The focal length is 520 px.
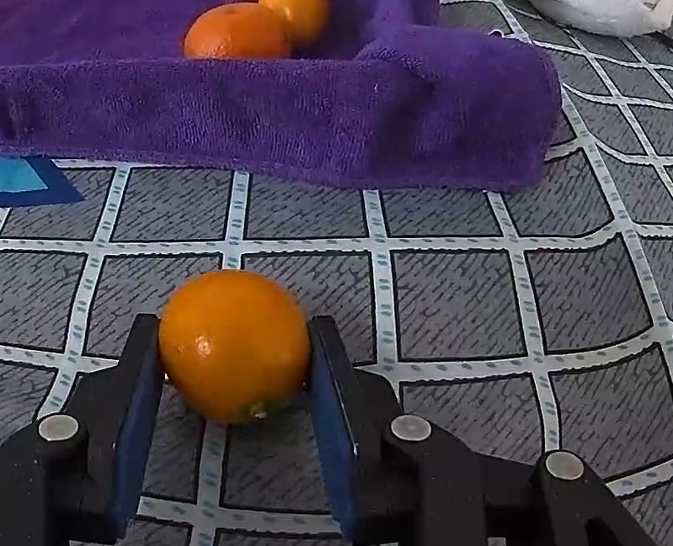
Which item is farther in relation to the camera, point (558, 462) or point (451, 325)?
point (451, 325)

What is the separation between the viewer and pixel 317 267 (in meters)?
0.15

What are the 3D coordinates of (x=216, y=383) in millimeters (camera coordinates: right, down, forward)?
(-24, 23, 103)

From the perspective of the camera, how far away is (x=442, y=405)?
0.415 ft

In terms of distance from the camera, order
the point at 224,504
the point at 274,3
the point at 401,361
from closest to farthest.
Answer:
the point at 224,504 < the point at 401,361 < the point at 274,3

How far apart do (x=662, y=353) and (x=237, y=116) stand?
0.488 ft

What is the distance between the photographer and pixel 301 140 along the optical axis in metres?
0.16

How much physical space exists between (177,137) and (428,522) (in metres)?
0.14

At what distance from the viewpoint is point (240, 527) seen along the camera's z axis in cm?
10.7

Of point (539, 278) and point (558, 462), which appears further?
point (539, 278)

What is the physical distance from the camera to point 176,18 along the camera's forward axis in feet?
0.72

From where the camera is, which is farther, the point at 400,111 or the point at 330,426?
the point at 400,111

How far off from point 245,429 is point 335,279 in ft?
0.16

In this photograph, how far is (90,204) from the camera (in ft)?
0.52

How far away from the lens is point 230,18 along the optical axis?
17.0 cm

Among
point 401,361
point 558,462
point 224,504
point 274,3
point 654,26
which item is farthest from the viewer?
point 654,26

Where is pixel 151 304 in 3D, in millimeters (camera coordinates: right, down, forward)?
(-51, 9, 139)

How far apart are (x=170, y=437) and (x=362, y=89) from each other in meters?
0.11

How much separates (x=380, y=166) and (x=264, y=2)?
96 millimetres

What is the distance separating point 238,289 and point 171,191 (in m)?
0.07

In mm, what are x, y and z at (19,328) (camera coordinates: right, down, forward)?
(-91, 19, 131)

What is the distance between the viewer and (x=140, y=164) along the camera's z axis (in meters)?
0.17

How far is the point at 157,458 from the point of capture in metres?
0.11
